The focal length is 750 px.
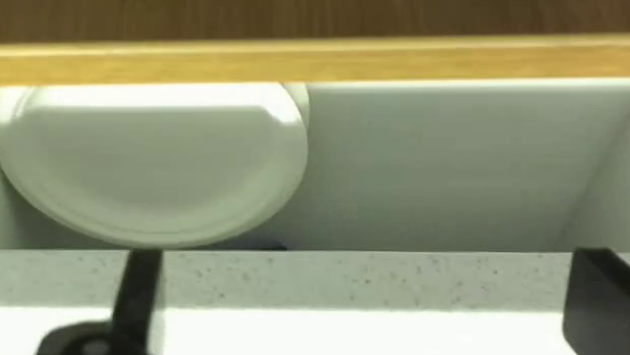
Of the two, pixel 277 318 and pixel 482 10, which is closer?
pixel 482 10

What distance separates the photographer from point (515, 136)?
46.4 centimetres

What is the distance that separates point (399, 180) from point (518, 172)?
0.074 metres

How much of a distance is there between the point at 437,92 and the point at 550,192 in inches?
5.05

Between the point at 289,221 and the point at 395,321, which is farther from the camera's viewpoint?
the point at 289,221

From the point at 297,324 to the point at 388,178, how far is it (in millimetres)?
197

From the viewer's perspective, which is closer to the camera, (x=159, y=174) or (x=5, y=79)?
(x=5, y=79)

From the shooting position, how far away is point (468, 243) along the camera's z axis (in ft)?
1.790

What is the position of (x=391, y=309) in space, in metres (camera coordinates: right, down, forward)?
(0.030, 0.052, 0.303)

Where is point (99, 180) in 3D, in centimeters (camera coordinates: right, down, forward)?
(-12.8, 0.1, 43.2)

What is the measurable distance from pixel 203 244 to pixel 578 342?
32.2cm

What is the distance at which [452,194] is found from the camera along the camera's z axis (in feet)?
1.653

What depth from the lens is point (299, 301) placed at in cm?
30.2

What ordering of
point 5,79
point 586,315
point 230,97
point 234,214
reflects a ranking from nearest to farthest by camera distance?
point 586,315 < point 5,79 < point 230,97 < point 234,214

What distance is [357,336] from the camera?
314 millimetres

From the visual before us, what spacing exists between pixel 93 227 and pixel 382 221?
19.5 cm

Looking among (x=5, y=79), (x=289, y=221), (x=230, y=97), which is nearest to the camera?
(x=5, y=79)

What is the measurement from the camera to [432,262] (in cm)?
31.8

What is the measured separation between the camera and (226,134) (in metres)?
0.413

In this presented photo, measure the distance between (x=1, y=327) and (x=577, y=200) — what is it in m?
0.373

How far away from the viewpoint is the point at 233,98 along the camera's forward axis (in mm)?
395

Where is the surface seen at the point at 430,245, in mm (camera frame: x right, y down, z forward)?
(80, 48, 542)

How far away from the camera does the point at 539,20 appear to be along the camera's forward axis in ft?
0.840
